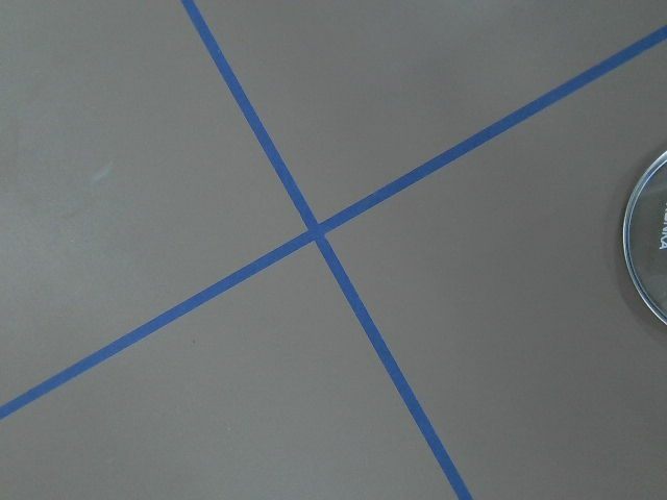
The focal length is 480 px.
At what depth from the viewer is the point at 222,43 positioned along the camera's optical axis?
1.413 ft

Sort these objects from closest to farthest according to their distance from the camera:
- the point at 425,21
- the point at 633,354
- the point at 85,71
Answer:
the point at 633,354 → the point at 425,21 → the point at 85,71

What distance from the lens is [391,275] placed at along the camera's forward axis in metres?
0.41

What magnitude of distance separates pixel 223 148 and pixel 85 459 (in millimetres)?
300

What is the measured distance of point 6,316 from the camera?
43.9cm

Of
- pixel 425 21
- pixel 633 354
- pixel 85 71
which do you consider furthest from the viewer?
pixel 85 71

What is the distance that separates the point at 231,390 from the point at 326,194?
187mm

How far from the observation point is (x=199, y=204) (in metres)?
0.43

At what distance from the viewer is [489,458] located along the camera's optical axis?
39.1 cm

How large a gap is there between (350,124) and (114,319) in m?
0.27

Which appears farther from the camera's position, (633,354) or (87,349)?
(87,349)

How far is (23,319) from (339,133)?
1.082 feet

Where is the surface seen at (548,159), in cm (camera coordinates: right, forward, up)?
(17.7, 39.8, 7.6)

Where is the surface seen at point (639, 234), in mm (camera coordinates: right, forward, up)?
(245, 387, 14)

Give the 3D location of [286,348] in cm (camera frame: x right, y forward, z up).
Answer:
(-4.0, 41.2, -8.2)

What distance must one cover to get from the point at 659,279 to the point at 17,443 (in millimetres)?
566

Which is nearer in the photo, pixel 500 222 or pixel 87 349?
pixel 500 222

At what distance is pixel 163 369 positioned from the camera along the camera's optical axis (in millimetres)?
422

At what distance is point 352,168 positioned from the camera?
41.4 cm

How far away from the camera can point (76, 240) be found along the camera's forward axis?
436 millimetres

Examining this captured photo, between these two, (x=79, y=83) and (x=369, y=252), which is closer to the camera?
(x=369, y=252)

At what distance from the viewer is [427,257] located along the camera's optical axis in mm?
404

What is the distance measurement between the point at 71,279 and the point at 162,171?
0.13 meters
